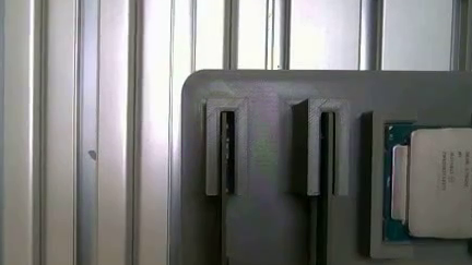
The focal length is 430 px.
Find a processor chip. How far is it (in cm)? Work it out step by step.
Pixel: (456, 163)
Edge pixels: (457, 128), (457, 238)
Size in the image = 238 - 128 = 110 px
Real size ≈ 4.2 cm
Distance = focal length × real size / size in the image = 430 × 4.2 / 110 = 16.4 cm
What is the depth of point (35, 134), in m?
0.184
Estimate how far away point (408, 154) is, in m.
0.163
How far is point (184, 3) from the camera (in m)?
0.184
